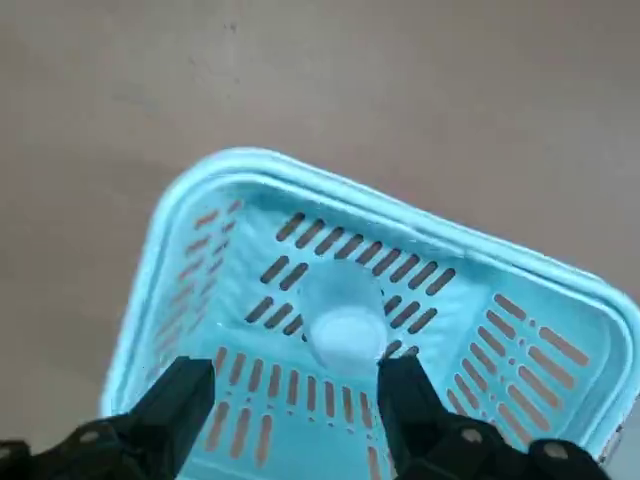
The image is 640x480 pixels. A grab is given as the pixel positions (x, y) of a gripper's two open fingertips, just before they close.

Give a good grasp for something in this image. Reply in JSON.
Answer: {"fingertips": [[291, 326], [396, 305]]}

